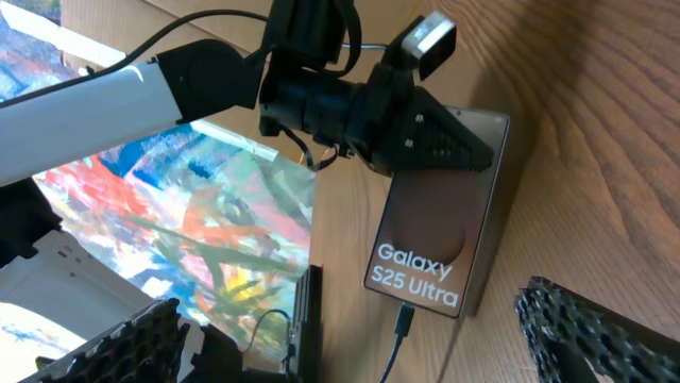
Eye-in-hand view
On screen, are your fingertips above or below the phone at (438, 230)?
Below.
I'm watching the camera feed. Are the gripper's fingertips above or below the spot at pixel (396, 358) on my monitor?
Above.
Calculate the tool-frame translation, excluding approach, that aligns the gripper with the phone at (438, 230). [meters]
0.077 meters right, then 0.066 meters down.
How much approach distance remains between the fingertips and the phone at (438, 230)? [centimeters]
Roughly 15.6 centimeters.
